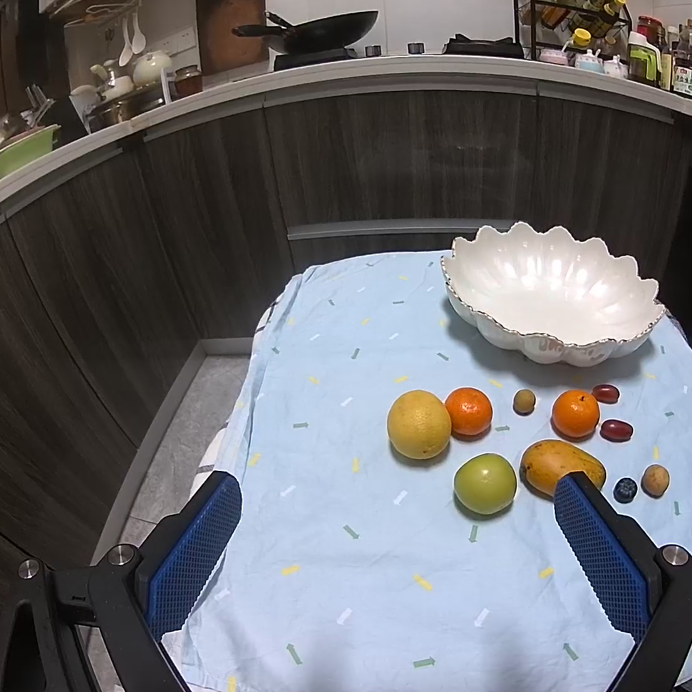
Query: What 3D move in camera directions (left/right, up/down, forward/back) takes the white scalloped bowl @ [553, 297] to the position of the cloth @ [358, 610]? (Unit: inches) Positive means left and down and forward. Answer in JSON.
Result: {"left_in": 9.7, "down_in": 10.6, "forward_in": -10.6}
Query: does moving the big yellow round fruit @ [418, 418] to the white scalloped bowl @ [553, 297] mean bringing it closer to the camera or farther from the camera? Answer in JSON.
Result: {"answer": "farther"}
Query: Quick one: the big yellow round fruit @ [418, 418] wider than 1 inch? Answer in JSON.
Result: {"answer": true}
Query: I need the big yellow round fruit @ [418, 418] at the white scalloped bowl @ [553, 297]. Do I move it left or right in the picture? Answer in JSON.
Result: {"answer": "right"}
Query: Up or down in the image: which way must the big yellow round fruit @ [418, 418] move to reach the white scalloped bowl @ [553, 297]? Answer in JSON.
Result: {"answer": "up"}
